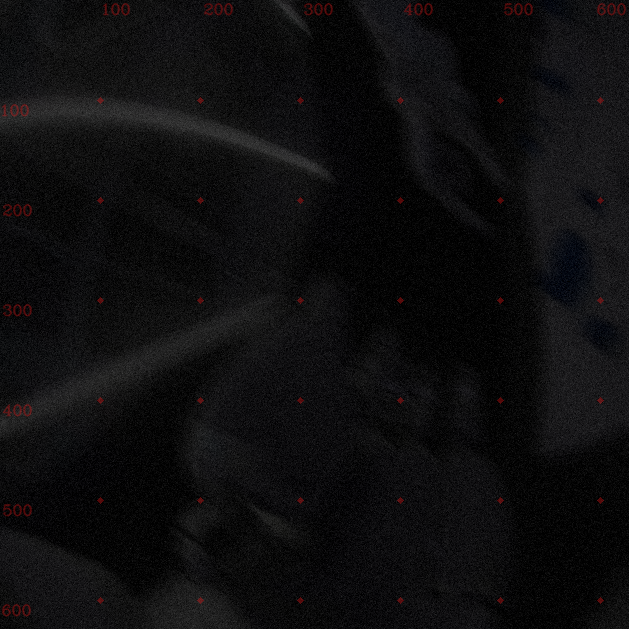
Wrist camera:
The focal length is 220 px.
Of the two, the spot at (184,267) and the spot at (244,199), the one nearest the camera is the spot at (184,267).
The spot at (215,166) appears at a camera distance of 1.94 metres.
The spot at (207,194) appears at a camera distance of 1.96 metres.
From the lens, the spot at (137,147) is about 1.33 metres away.
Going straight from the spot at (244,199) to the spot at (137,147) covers 1.22 metres.
